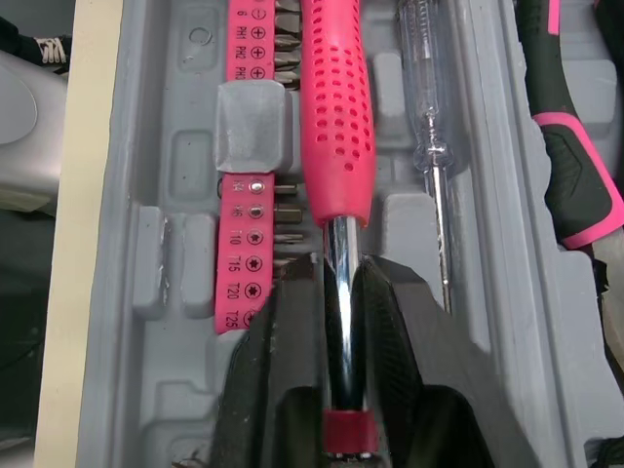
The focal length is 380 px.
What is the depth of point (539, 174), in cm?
11.7
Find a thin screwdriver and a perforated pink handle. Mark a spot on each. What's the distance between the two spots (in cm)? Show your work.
Thin screwdriver: at (416, 14), depth ≈ 13.3 cm
Perforated pink handle: at (336, 114), depth ≈ 10.5 cm
Gap across the image ≈ 5.4 cm
Depth gap = 13.3 - 10.5 = 2.8 cm
Straight-line distance = √(gap across the image² + depth gap²) = √(5.4² + 2.8²) = 6.1 cm
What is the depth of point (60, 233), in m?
0.127
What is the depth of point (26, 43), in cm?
83.5
